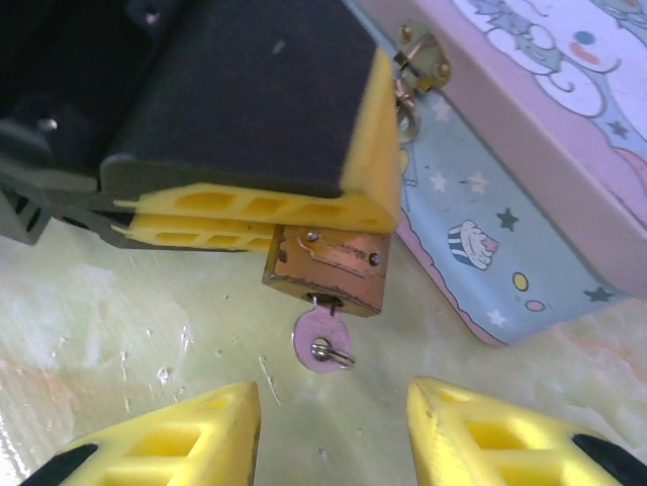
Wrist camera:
width of the padlock?

1.9cm.

How long is the padlock physically?
1) 10.0cm
2) 1.6cm
3) 5.5cm
4) 3.0cm

4)

